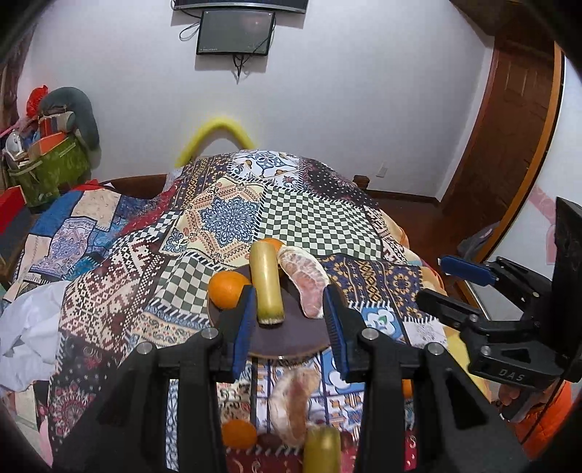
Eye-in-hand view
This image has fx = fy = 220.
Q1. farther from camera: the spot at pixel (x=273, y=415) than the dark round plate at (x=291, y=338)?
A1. no

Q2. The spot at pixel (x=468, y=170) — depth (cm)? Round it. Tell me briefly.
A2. The spot at pixel (x=468, y=170) sits about 154 cm away.

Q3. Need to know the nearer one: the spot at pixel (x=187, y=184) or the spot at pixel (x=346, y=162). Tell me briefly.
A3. That would be the spot at pixel (x=187, y=184).

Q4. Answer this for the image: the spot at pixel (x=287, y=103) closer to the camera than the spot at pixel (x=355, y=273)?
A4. no

